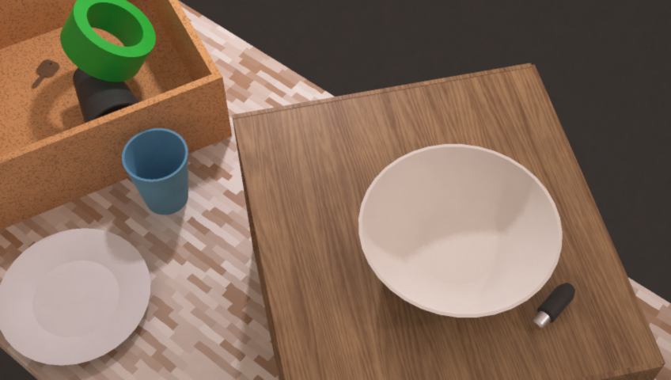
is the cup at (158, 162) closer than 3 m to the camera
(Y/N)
Y
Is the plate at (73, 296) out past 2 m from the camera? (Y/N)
N
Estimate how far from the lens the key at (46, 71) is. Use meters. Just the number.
1.323
